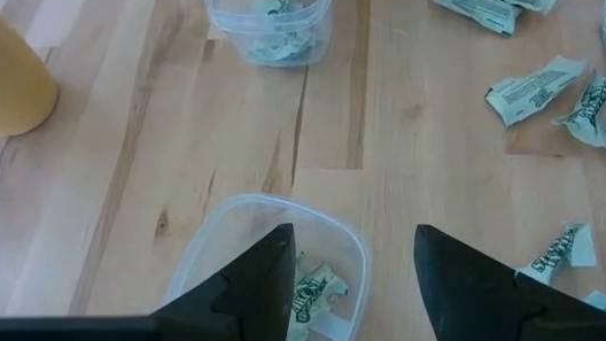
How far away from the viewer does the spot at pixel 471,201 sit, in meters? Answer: 0.21m.
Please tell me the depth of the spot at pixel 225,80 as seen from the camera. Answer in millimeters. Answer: 284mm.
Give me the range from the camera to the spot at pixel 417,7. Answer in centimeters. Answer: 28cm.
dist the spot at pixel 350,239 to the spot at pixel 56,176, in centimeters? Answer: 22cm.
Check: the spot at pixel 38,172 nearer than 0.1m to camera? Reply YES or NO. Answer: NO.
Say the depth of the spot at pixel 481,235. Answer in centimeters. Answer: 20cm.
